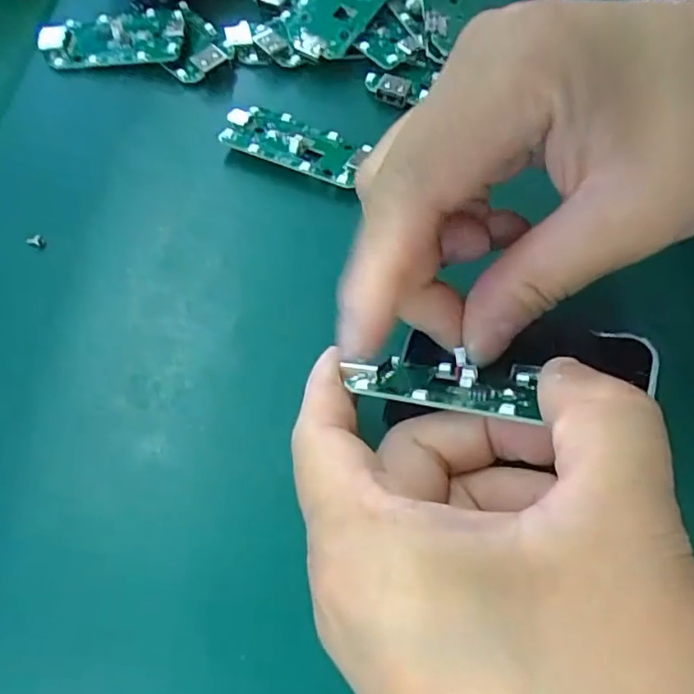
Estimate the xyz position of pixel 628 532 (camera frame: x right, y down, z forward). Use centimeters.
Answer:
(4.7, 3.1, 9.9)

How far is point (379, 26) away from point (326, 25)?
0.025m

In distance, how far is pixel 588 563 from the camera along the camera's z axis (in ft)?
0.320

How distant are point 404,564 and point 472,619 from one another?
0.014 metres

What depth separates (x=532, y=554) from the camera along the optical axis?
10.1cm

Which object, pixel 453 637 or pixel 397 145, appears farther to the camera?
pixel 397 145

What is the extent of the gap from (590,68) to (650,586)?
100mm

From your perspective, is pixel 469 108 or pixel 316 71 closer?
pixel 469 108

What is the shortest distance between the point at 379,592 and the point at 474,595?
16 mm

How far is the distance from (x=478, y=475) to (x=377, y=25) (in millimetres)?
219

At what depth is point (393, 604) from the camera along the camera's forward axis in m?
0.101

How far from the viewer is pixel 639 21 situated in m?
0.129

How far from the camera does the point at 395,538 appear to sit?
10.9cm

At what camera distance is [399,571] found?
0.341 ft

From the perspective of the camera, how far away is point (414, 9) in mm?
278

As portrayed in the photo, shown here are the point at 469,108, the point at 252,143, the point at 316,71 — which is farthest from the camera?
the point at 316,71

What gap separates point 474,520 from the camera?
11.2cm

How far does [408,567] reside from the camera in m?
0.104

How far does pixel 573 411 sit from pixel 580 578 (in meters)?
0.035

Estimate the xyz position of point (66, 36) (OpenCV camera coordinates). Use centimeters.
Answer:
(-12.6, -14.0, 27.3)

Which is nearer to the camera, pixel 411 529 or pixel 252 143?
pixel 411 529

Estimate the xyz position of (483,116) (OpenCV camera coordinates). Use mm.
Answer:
(30, -50, 131)

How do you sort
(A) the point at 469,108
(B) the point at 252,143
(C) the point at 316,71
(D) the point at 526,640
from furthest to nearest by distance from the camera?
1. (C) the point at 316,71
2. (B) the point at 252,143
3. (A) the point at 469,108
4. (D) the point at 526,640
